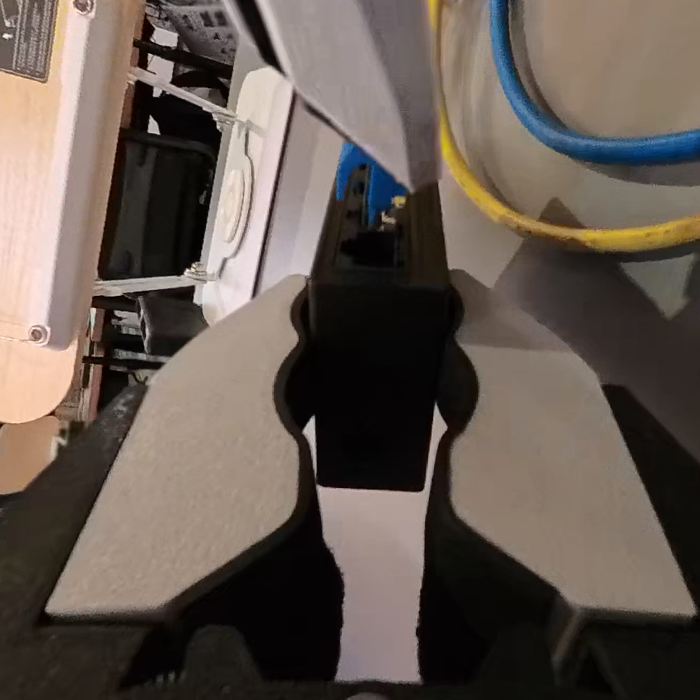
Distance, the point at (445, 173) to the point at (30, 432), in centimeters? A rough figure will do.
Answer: 281cm
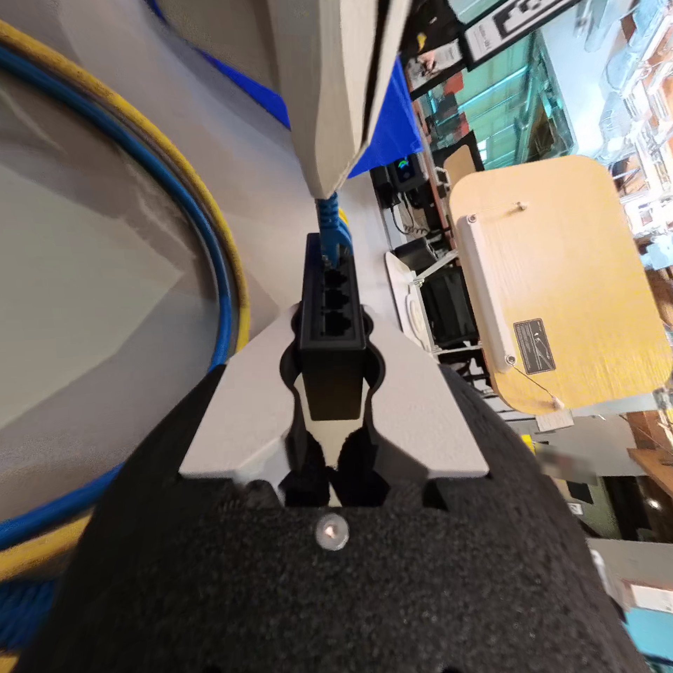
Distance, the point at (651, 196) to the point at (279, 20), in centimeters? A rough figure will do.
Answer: 549cm
